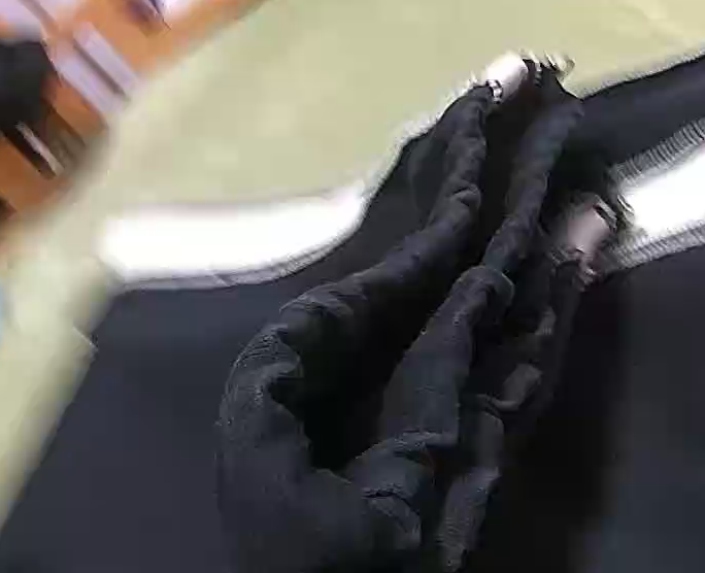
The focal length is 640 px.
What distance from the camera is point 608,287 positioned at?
19.2cm

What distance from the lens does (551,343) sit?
140 millimetres

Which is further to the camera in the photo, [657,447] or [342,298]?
[657,447]

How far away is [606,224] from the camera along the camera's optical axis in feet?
0.652

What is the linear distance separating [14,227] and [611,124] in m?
1.089

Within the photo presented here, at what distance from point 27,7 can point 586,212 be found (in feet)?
8.081

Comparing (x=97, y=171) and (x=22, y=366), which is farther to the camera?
(x=97, y=171)

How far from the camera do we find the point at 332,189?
38.6 centimetres

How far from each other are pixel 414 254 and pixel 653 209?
108 millimetres

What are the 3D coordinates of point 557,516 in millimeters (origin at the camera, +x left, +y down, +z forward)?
(-54, 58, 152)

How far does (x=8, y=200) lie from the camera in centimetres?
106.4

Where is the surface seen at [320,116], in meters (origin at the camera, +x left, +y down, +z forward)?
(0.025, -0.137, 0.501)

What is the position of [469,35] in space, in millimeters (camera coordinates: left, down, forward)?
(-86, -188, 442)

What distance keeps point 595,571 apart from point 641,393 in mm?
52

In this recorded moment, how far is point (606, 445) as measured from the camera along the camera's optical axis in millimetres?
158

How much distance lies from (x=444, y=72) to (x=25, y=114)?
80.1 centimetres

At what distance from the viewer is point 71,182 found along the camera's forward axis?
1114 mm

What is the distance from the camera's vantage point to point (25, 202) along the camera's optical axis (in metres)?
1.095

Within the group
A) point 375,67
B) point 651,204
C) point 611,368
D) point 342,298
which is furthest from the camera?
point 375,67

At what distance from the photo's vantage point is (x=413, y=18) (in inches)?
21.68

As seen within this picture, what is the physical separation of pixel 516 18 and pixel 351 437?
0.400 m

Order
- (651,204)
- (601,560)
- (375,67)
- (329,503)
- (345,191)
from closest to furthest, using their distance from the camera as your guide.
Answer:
1. (329,503)
2. (601,560)
3. (651,204)
4. (345,191)
5. (375,67)

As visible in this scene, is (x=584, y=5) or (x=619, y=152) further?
(x=584, y=5)
